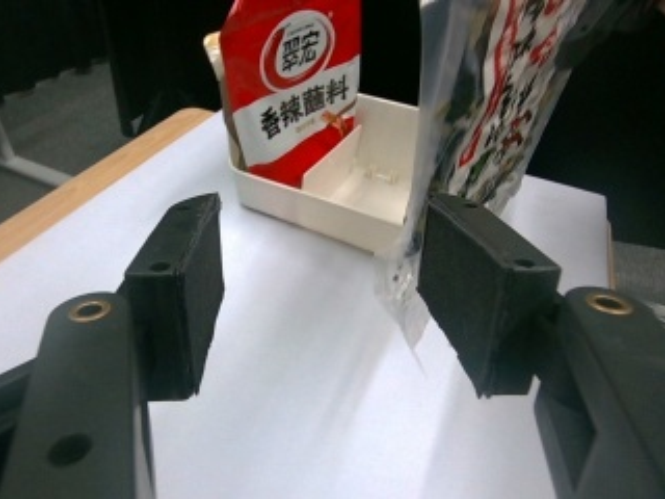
Prompt: How far off is the bag at pixel (479, 115) from the red pouch at pixel (298, 84)?
a. 257 millimetres
b. 547 millimetres
Response: a. 257 millimetres

Prompt: What's the length of the vector from the spot at (645, 281) to the spot at (321, 36)?
a. 731 millimetres
b. 376 millimetres
c. 1421 millimetres
Response: c. 1421 millimetres

Prompt: If I'm looking through this camera, how far away is the bag at pixel (479, 115)?
a. 772 millimetres
b. 390 millimetres
c. 197 millimetres
Response: c. 197 millimetres

Prompt: The red pouch at pixel (298, 84) or the spot at (645, 281), farther from camera?
a. the red pouch at pixel (298, 84)
b. the spot at (645, 281)
Response: b. the spot at (645, 281)

Prompt: I need the actual distance from the spot at (522, 55) to the spot at (262, 356), not the on-screen one.
a. 252 millimetres
b. 30 millimetres
c. 124 millimetres
d. 61 millimetres
Response: a. 252 millimetres

Prompt: Is the distance from the camera to the spot at (237, 221) greater than the distance to the spot at (82, 127)?
a. Yes
b. No
Response: b. No

Prompt: Report the depth value at the spot at (321, 36).
a. 258 millimetres
b. 406 millimetres
c. 1003 millimetres
d. 638 millimetres
Response: b. 406 millimetres

Prompt: What's the depth to the spot at (522, 55)?
a. 400 millimetres
b. 204 millimetres
c. 104 millimetres
Response: b. 204 millimetres

